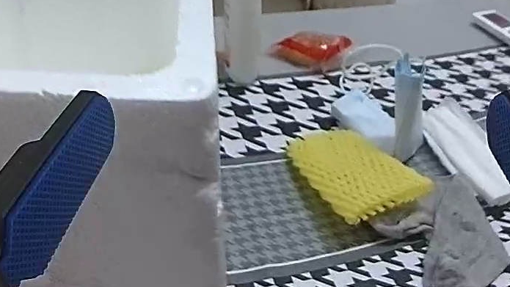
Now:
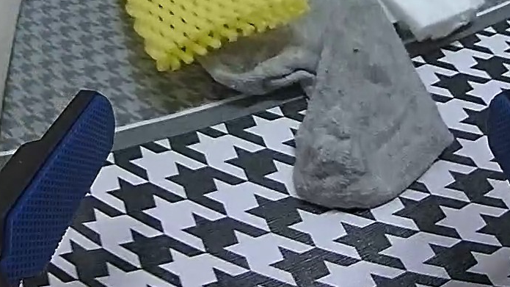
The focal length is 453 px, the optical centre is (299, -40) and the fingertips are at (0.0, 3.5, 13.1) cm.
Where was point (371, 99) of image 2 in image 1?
[465, 241]
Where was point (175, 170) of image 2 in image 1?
[352, 281]
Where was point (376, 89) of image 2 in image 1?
[468, 234]
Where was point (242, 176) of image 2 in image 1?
[393, 283]
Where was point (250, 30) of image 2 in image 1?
[400, 202]
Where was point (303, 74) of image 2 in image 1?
[425, 226]
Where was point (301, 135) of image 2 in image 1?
[427, 260]
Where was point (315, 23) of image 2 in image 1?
[430, 198]
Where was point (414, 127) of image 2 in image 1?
[490, 255]
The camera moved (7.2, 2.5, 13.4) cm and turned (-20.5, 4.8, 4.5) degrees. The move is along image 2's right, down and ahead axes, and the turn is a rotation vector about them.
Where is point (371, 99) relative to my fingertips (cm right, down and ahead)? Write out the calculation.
Match in image 1: (465, 241)
Lens distortion: too large to triangulate
Depth by eye ≈ 17.8 cm
Right of the camera ≈ 2.9 cm
Down from the camera ≈ 5.7 cm
Offset = (right, down, depth) − fingertips = (2.9, 5.7, 17.8) − (0.0, 3.5, 13.1) = (2.9, 2.2, 4.7) cm
Is that point where the fingertips would close? no
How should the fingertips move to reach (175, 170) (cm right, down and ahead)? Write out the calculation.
Match in image 1: (352, 281)
Lens distortion: too large to triangulate
Depth by eye ≈ 15.9 cm
Right of the camera ≈ -4.9 cm
Down from the camera ≈ 8.2 cm
Offset = (right, down, depth) − fingertips = (-4.9, 8.2, 15.9) − (0.0, 3.5, 13.1) = (-4.9, 4.7, 2.8) cm
Is that point where the fingertips would close? no
